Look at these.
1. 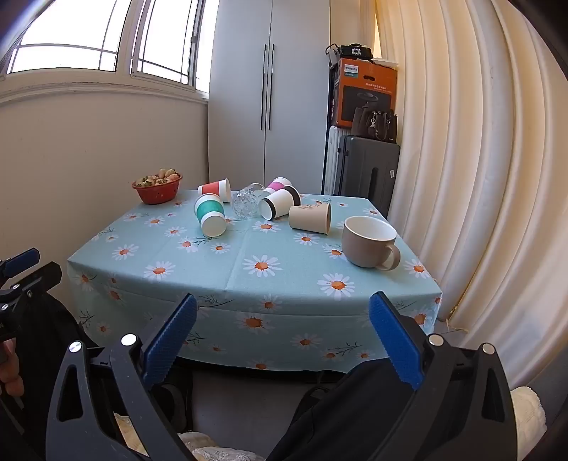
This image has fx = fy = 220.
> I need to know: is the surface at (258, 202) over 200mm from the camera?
yes
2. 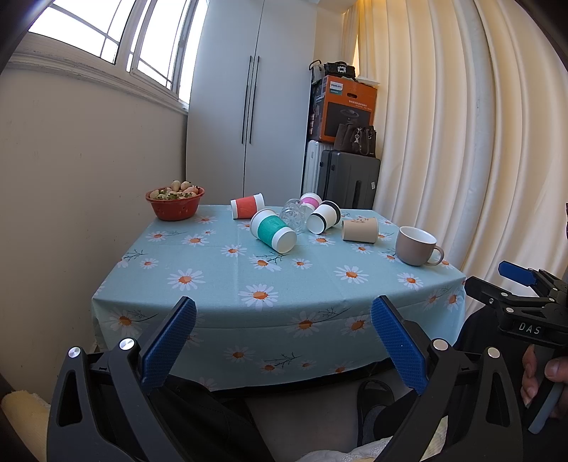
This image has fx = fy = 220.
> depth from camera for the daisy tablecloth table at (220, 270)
~386mm
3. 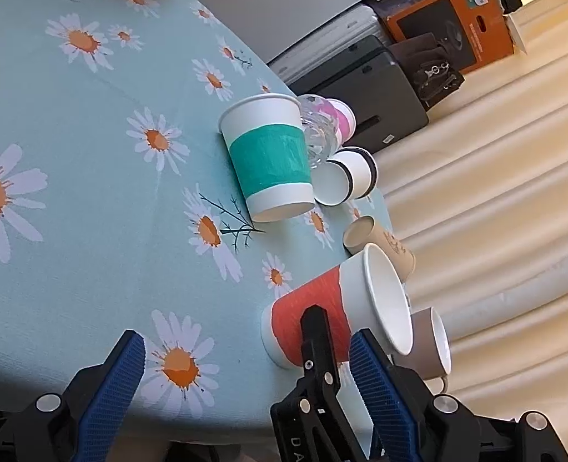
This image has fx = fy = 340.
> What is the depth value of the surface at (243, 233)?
~270mm
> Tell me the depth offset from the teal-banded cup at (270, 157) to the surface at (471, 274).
~739mm
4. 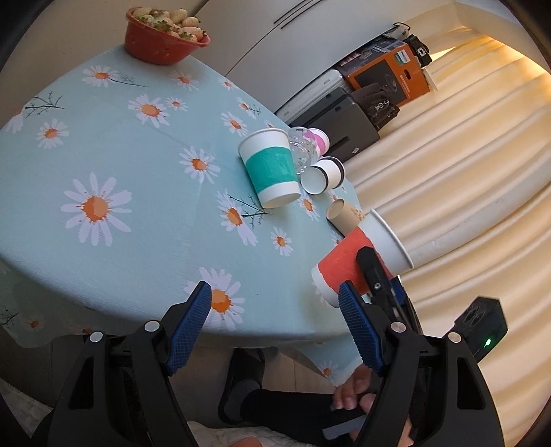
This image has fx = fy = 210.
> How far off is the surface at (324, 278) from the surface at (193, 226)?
~138mm
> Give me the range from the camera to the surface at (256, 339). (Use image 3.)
~231mm
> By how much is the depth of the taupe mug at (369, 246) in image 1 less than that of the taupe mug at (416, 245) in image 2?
84mm
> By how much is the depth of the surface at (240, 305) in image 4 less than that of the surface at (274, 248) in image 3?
108mm
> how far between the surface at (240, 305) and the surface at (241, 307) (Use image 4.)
~2mm
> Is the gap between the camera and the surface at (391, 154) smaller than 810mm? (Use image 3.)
no
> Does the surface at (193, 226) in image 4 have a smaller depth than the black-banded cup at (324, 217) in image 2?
yes
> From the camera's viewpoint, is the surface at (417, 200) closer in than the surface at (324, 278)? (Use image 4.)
no
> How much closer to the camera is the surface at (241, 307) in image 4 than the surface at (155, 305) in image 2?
86mm
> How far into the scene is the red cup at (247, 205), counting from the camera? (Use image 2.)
~615mm
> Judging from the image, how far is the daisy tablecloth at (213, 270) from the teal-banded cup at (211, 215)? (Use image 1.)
~132mm
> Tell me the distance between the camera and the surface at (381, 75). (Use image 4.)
~1009mm
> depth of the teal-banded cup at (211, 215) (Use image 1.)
~438mm
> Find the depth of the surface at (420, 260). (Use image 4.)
~819mm
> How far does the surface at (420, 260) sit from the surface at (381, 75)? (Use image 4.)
~1183mm
